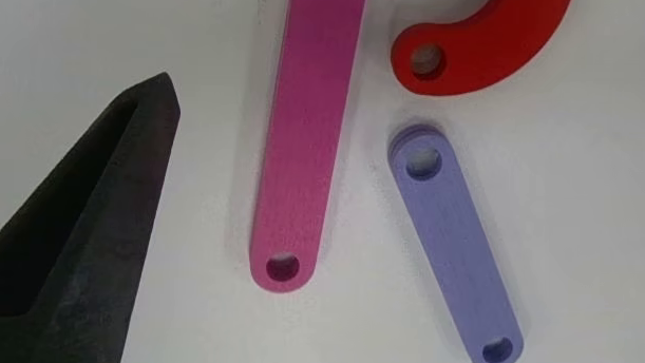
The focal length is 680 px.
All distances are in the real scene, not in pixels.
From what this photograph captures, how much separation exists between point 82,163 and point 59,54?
0.08 meters

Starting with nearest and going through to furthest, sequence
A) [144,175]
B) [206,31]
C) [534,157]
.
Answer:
[144,175] < [206,31] < [534,157]

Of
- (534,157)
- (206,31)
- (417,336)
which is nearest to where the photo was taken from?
(206,31)

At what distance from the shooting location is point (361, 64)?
7.03 inches

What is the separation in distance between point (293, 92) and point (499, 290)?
3.55 inches

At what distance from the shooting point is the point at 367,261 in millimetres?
203

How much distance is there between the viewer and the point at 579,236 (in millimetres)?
209

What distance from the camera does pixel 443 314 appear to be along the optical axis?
0.21m

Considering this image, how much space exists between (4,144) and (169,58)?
0.150 feet

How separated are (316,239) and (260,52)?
5.3 cm

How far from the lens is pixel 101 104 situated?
175 mm

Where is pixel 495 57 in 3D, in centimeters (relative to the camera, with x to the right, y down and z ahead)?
(4.6, -3.3, 17.5)

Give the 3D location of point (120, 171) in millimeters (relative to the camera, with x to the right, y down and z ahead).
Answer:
(-28, -2, 98)

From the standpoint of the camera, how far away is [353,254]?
7.93 inches

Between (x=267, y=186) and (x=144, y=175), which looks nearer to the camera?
(x=144, y=175)

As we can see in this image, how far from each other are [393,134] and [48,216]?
111mm

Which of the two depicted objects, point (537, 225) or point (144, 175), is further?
point (537, 225)

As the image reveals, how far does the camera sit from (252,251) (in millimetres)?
189

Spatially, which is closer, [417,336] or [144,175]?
[144,175]

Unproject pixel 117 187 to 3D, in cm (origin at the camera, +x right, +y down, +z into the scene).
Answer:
(-2.8, 0.1, 9.7)

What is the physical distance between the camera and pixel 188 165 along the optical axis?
0.604ft

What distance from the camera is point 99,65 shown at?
0.17 m

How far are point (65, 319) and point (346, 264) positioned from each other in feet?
0.41
